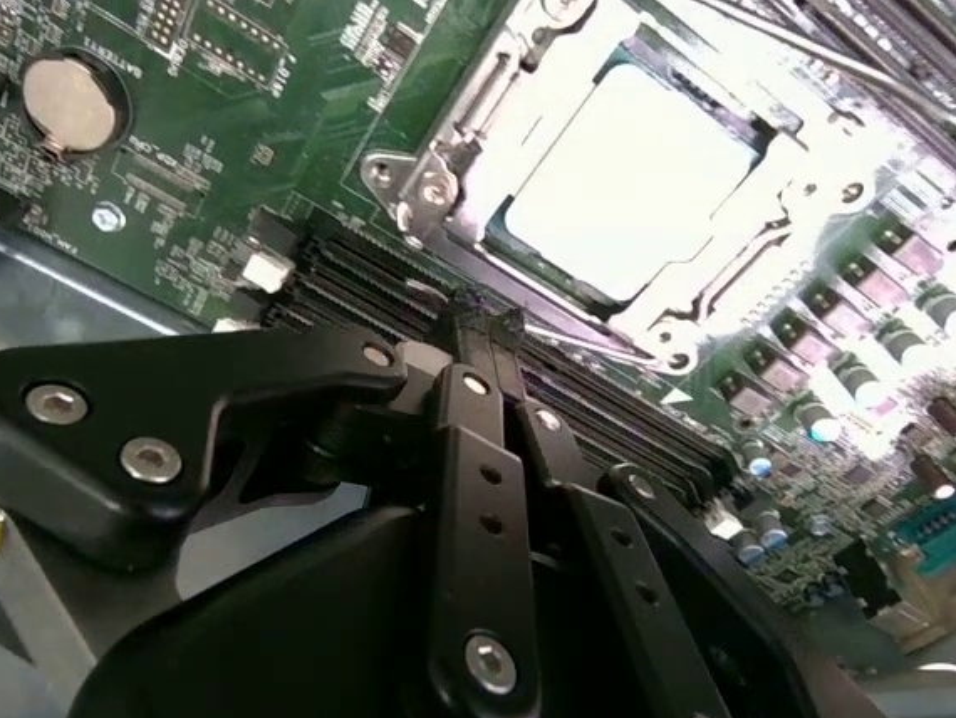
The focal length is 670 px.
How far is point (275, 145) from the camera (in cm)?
15.3
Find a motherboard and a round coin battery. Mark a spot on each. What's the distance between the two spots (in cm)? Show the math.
Motherboard: at (222, 171), depth ~ 15.7 cm
Round coin battery: at (71, 99), depth ~ 14.4 cm
Difference across the image ~ 3.1 cm
Depth difference = 15.7 - 14.4 = 1.3 cm
Total distance = sqrt(difference across the image**2 + depth difference**2) = sqrt(3.1**2 + 1.3**2) = 3.4 cm
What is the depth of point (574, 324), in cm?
17.3
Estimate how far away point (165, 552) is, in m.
0.072
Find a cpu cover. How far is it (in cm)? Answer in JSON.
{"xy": [475, 94], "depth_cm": 14.0}
